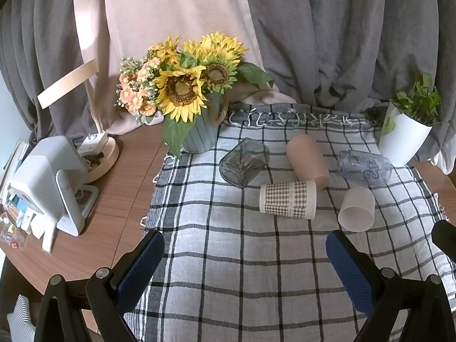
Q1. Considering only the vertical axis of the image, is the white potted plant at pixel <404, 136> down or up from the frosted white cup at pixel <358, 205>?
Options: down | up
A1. up

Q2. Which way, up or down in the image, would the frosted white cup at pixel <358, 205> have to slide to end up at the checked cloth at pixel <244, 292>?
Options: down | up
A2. down

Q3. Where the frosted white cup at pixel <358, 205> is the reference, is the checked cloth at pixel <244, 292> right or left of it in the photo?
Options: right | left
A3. left

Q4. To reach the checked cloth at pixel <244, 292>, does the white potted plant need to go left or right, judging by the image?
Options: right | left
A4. left

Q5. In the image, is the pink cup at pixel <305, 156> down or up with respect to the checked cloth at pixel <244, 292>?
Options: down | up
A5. up

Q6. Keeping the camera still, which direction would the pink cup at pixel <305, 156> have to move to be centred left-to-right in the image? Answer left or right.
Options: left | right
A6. left

